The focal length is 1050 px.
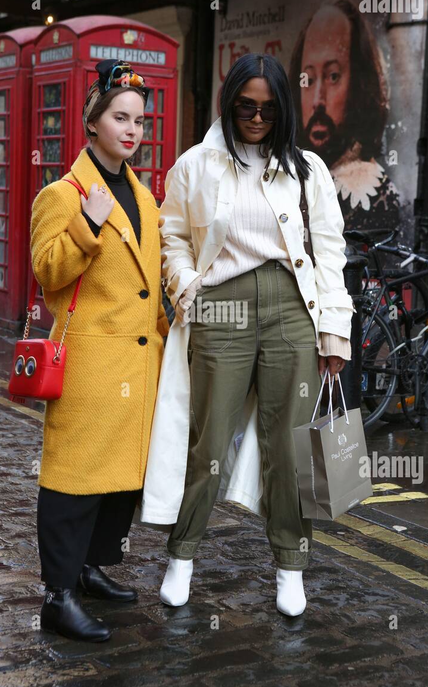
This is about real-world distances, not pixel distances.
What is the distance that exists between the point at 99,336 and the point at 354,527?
1.99 metres

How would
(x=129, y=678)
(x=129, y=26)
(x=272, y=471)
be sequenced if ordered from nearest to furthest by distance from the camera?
(x=129, y=678)
(x=272, y=471)
(x=129, y=26)

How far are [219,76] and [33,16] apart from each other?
4.57 meters

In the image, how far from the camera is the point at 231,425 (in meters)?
3.79

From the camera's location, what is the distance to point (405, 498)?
216 inches

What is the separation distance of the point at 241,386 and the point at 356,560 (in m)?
1.14

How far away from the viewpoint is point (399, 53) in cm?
1118

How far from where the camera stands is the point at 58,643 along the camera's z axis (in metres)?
3.51

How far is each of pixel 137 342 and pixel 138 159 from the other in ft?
19.7

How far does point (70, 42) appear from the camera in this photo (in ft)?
30.6

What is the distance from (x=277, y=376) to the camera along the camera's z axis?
148 inches

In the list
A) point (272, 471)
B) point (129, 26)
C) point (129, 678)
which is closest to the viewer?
point (129, 678)

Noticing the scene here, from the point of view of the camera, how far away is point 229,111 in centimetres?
367

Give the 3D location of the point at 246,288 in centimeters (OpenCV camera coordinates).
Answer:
(11, -19, 369)

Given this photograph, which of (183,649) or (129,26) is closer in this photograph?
(183,649)

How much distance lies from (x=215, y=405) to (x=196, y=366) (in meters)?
0.16

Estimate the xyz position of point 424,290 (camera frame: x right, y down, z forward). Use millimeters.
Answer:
(1409, -355, 7060)

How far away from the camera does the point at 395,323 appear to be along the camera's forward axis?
6.73 metres

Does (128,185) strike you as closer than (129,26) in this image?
Yes

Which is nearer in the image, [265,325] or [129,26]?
[265,325]

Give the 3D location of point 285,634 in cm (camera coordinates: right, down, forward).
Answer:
(25, 100, 364)

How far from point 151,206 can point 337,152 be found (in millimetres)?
8714

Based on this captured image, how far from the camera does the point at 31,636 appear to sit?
356 cm
